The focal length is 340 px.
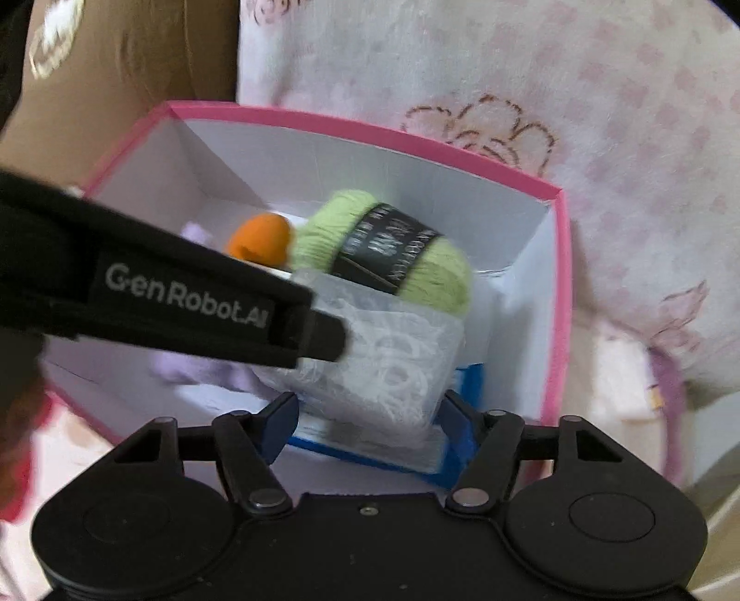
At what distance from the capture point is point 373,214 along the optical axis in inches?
7.53

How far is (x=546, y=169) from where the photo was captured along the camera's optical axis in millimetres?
175

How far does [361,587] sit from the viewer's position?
3.7 cm

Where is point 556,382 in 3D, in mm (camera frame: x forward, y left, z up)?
(122, -75, -25)

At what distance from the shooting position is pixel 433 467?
7.23 inches

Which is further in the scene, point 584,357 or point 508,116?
point 584,357

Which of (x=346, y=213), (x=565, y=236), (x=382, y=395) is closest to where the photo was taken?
(x=382, y=395)

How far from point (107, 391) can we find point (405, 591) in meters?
0.252

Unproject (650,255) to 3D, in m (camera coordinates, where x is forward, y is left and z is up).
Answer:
(0.175, -0.194, 0.044)

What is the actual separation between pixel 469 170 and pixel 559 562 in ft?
0.611

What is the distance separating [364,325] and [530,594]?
0.355ft

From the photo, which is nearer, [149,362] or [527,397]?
[527,397]

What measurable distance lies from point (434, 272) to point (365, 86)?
11.8 cm

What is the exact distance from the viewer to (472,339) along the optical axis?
23.0 cm

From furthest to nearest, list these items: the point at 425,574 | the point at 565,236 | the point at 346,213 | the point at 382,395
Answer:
1. the point at 346,213
2. the point at 565,236
3. the point at 382,395
4. the point at 425,574

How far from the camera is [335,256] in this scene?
184mm

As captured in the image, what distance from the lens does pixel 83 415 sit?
108 mm

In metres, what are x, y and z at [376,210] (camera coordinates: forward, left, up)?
(0.194, -0.005, 0.063)

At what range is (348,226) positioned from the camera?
0.187m

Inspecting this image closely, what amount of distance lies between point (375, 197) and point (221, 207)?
0.477 feet

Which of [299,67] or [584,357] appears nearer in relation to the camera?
[299,67]

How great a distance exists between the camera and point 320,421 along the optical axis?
19.5 cm

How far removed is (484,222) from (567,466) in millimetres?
176
